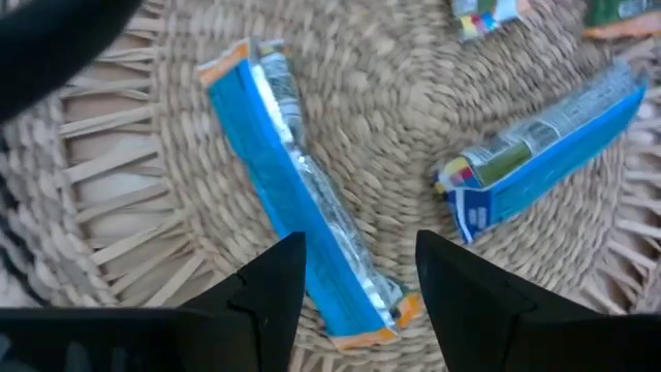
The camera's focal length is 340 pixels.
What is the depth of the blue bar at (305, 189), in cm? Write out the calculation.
Actual size ≈ 13.7 cm
Edges: (230, 47), (387, 341)
Size in pixels = √((387 - 230)² + (341 - 47)²) = 333 px
Distance = focal length · actual size / size in pixels = 340 · 13.7 / 333 = 14.0 cm
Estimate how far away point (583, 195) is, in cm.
18.4
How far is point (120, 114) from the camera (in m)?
0.136
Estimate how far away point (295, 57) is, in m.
0.154
